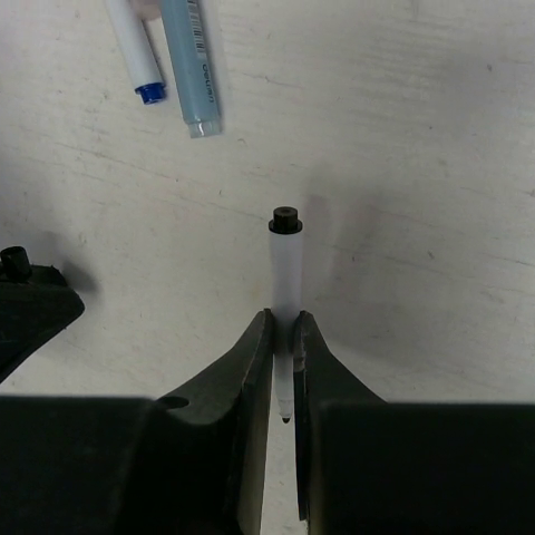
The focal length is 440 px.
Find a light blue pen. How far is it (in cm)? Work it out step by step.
Pixel: (206, 108)
Edges: (174, 70), (209, 63)
Size in the image = √((209 − 174)² + (70 − 63)²) = 36 px
True size ≈ 1.1 cm
Depth = focal length × true size / size in the image = 440 × 1.1 / 36 = 13.4 cm
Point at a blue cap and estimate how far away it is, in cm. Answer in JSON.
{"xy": [152, 94], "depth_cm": 14.5}
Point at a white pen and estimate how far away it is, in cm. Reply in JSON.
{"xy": [285, 225], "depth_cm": 12.2}
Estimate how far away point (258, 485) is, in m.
0.11
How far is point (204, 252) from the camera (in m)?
0.17
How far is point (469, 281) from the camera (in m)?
0.14
